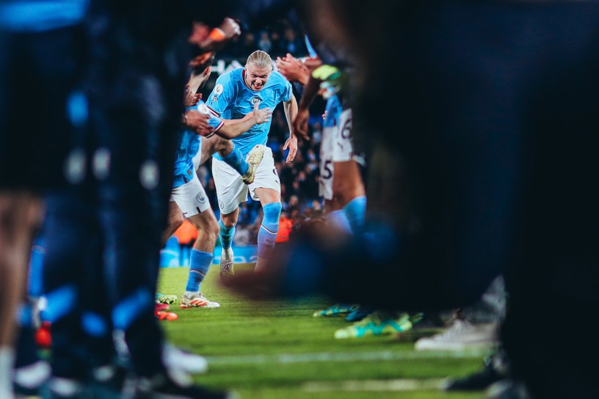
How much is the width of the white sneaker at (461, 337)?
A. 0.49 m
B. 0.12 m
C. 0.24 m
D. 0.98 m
B.
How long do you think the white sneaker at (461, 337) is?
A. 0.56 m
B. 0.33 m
B.
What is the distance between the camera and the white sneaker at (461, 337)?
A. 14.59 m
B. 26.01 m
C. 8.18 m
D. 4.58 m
D.
